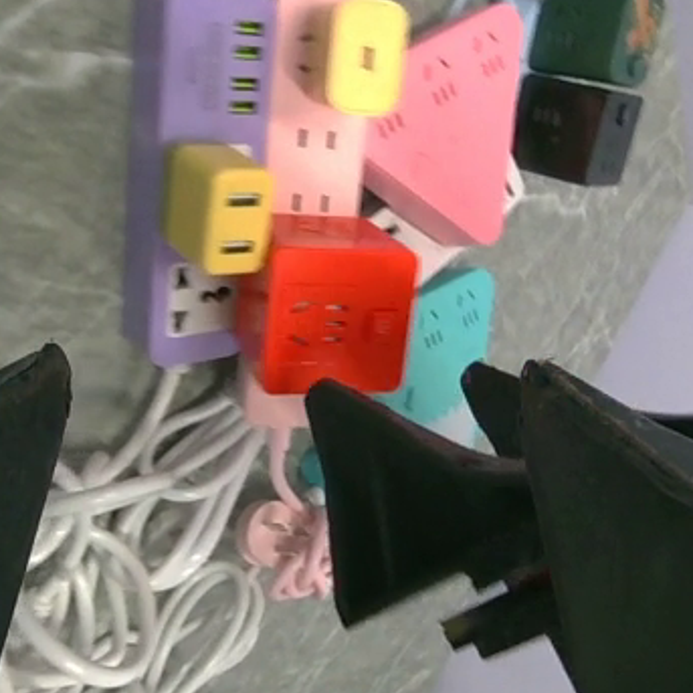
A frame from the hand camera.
Q1. For the pink power strip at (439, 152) to end up at the yellow adapter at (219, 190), does it shift right or left?
A1. left

Q2. From where the camera sits, is the pink power strip farther or closer than the yellow adapter?
A2. farther

